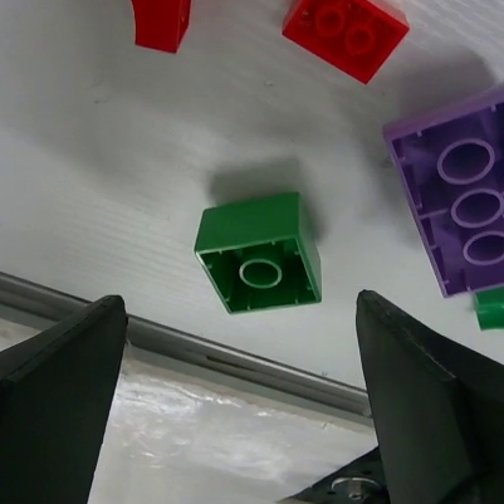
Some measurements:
Q: Which way must the purple studded brick at 465,156 move to reach the green lego at 257,250, left or right? Return JSON.
A: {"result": "left"}
Q: To get to the green lego at 257,250, does the purple studded brick at 465,156 need to travel up or down in the frame? Return JSON.
A: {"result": "down"}
